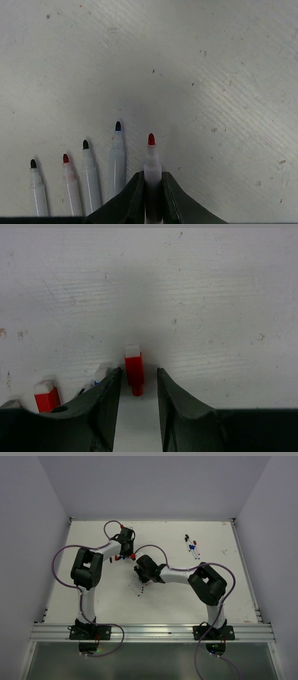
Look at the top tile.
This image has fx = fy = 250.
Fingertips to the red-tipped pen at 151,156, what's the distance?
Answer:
The fingertips are 0.8 centimetres from the red-tipped pen at 151,156.
